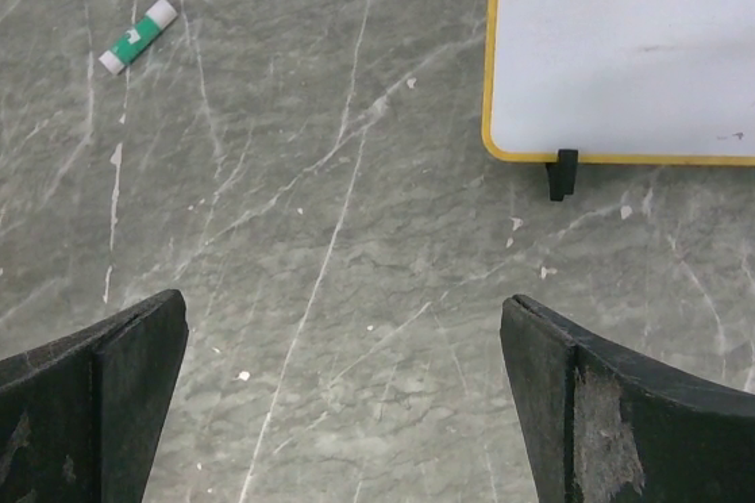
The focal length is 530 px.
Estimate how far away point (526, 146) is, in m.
0.370
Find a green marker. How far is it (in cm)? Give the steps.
Location: (160, 16)
Edges: (107, 68), (171, 6)
Size in pixels = √((171 − 107)² + (68 − 6)²) = 89 px
True size ≈ 8.2 cm
Depth = focal length × true size ÷ size in pixels = 530 × 8.2 ÷ 89 = 48.8 cm
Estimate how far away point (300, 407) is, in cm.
37.2
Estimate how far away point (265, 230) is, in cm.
41.8
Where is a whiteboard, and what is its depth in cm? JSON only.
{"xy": [638, 34], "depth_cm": 34.1}
